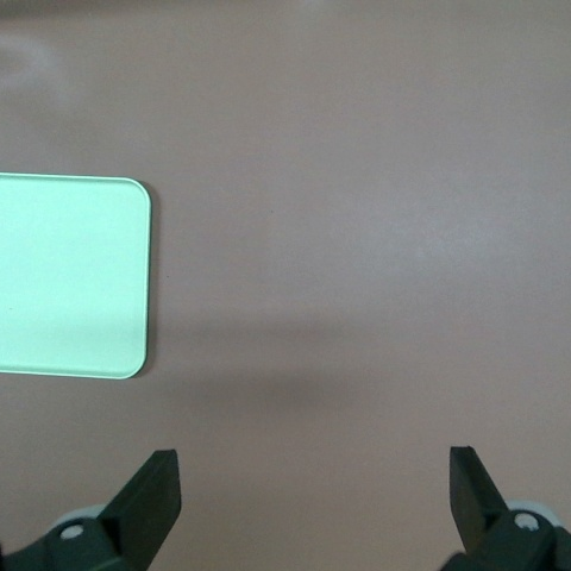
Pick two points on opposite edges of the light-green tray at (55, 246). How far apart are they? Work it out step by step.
Physical size ≈ 26.5 cm
Edge pixels: (50, 373), (57, 176)
Apparent size = √((57 - 50)² + (373 - 176)²) = 197 px
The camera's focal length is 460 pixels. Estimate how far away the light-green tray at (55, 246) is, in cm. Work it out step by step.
Depth = focal length · physical size / apparent size = 460 · 26.5 / 197 = 61.9 cm
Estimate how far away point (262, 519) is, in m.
0.62
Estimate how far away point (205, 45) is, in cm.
59.9
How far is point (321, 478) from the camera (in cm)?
61.2
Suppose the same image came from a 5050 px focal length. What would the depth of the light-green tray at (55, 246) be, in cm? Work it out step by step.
Depth = focal length · physical size / apparent size = 5050 · 26.5 / 197 = 679.3 cm
